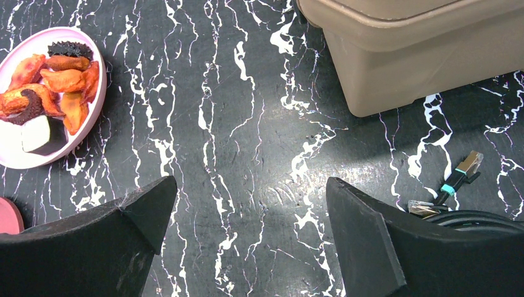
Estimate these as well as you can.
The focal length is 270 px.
Is the pink plate at pixel (x=15, y=159) down or up from the orange-red food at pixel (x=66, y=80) as it appears in the image?
Answer: Down
If someone dragged the large tan toolbox at pixel (x=384, y=49) to the orange-red food, would that drag bring the object closer to the camera or farther from it?
Answer: Farther
The pink plate at pixel (x=15, y=159) doesn't move. Which way, right or left, does the large tan toolbox at pixel (x=384, y=49) need to travel in the image to reach it?
Answer: Left
right or left: where does the orange-red food have to go to get to the large tan toolbox at pixel (x=384, y=49)?
Answer: Right
